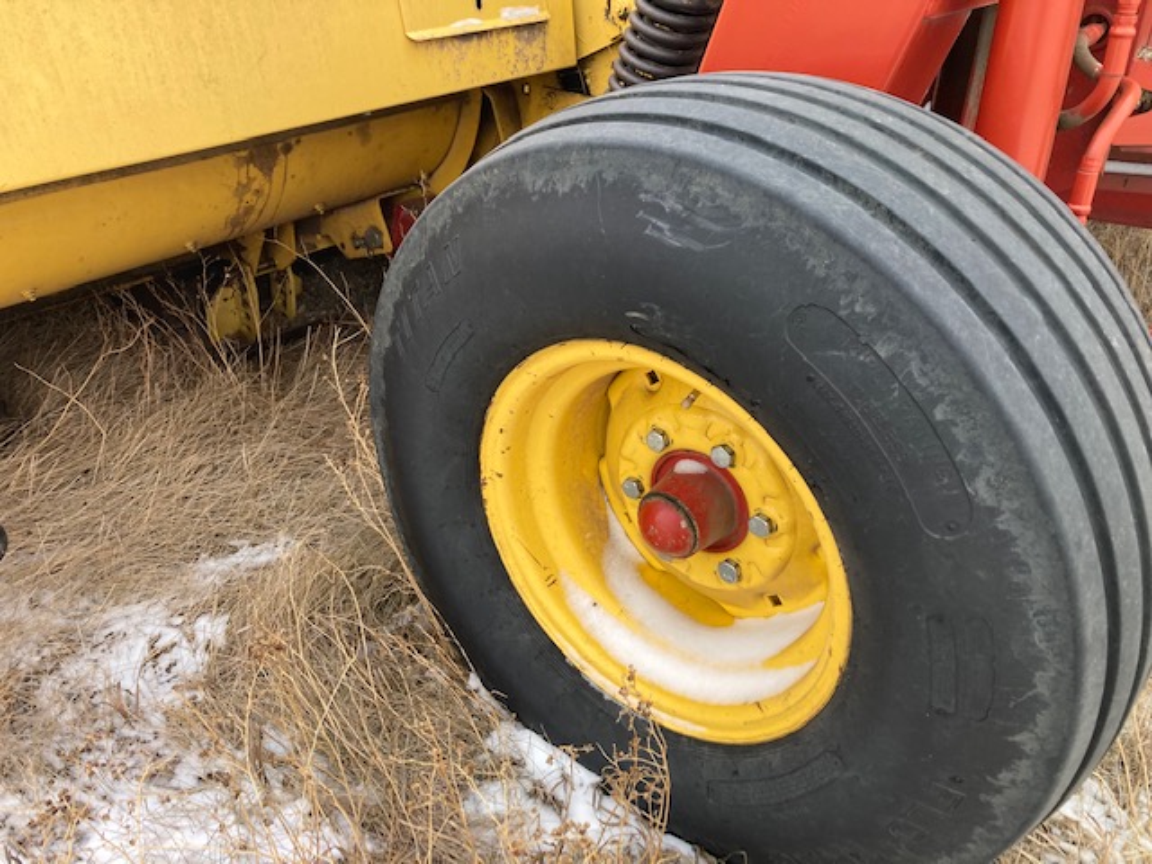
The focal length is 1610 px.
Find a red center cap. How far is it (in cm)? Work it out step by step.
Location: (692, 508)
Endpoints: (645, 495), (746, 524)
Apparent span = √((746 − 645)² + (524 − 495)²) = 105 px
True span ≈ 10.3 cm
Depth = focal length × true span / apparent span = 1610 × 10.3 / 105 = 157.9 cm
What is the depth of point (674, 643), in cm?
170.5
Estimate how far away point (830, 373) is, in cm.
135.9
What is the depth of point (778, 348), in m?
1.377
